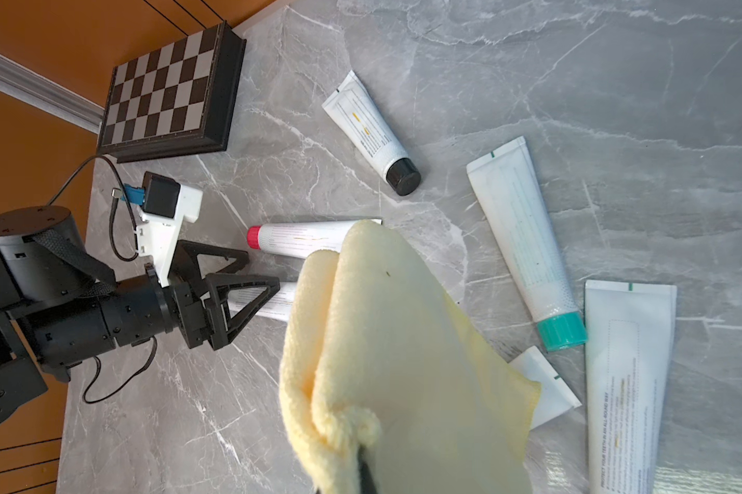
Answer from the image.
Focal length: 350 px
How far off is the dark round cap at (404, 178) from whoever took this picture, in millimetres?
318
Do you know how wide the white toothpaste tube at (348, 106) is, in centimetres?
3.6
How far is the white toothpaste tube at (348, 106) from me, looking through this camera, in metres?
0.380
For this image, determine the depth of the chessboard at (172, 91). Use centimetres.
53.1
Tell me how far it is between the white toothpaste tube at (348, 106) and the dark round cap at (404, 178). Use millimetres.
119
